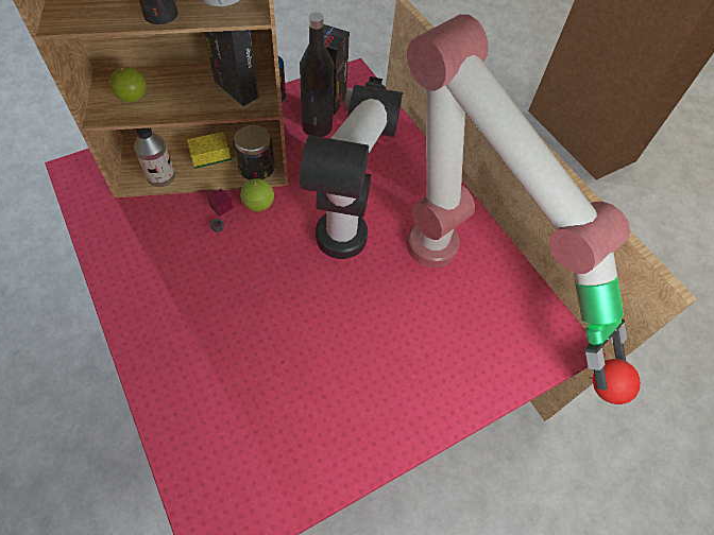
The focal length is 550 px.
<question>Say the depth of the bottle near (317, 82). Answer in cm.</question>
<answer>Seen from the camera, the bottle near (317, 82) lies at a depth of 120.9 cm.</answer>
<question>Say the depth of the jar near (254, 152). Answer in cm.</question>
<answer>Seen from the camera, the jar near (254, 152) lies at a depth of 118.2 cm.</answer>
<question>Say the depth of the box near (233, 64). Answer in cm.</question>
<answer>Seen from the camera, the box near (233, 64) lies at a depth of 102.2 cm.</answer>
